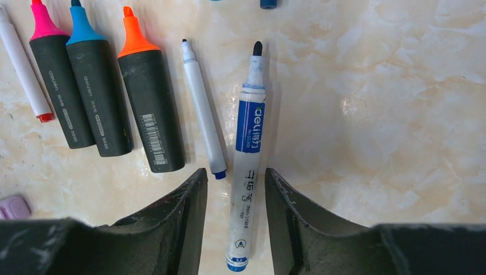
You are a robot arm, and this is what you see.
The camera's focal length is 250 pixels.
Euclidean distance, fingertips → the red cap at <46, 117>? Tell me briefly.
0.149 metres in a straight line.
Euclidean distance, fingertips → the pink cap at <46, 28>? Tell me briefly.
0.151 metres in a straight line.
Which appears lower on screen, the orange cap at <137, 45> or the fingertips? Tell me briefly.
In the shot, the fingertips appear lower than the orange cap at <137, 45>.
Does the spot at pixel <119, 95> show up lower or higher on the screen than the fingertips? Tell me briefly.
In the photo, the spot at pixel <119, 95> appears higher than the fingertips.
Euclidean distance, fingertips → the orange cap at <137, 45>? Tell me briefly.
0.094 metres in a straight line.
